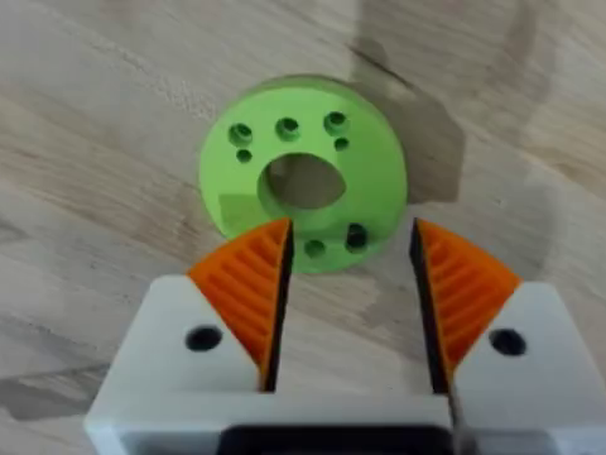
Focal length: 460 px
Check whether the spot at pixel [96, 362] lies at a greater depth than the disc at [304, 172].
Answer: Yes
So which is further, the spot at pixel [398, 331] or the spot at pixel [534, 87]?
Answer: The spot at pixel [398, 331]
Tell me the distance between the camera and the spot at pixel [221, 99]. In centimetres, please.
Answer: 20 centimetres
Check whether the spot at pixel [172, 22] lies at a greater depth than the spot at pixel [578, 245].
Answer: No
